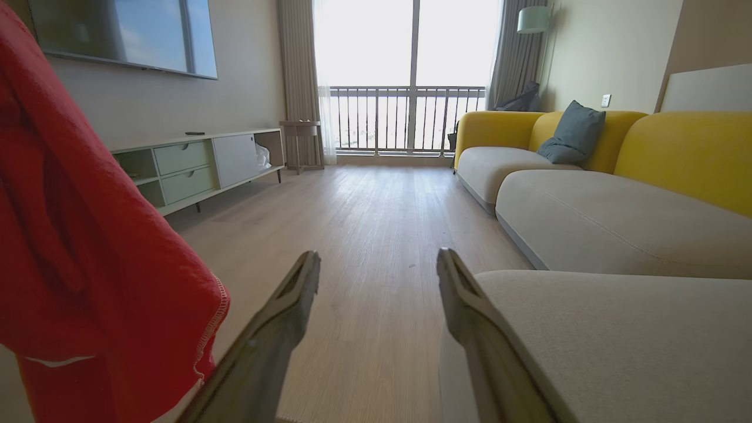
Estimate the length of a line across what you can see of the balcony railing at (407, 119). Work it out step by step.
True size ≈ 80.0 cm
Edges: (407, 87), (407, 152)
Apparent size = 152 − 87 = 65 px
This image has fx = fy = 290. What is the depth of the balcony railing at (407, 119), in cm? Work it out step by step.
Distance = focal length × true size / apparent size = 290 × 80.0 / 65 = 356.9 cm
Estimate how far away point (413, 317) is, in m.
0.93
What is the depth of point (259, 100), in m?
2.89
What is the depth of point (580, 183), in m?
1.15
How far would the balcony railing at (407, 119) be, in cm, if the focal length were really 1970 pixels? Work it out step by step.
Distance = focal length × true size / apparent size = 1970 × 80.0 / 65 = 2424.6 cm
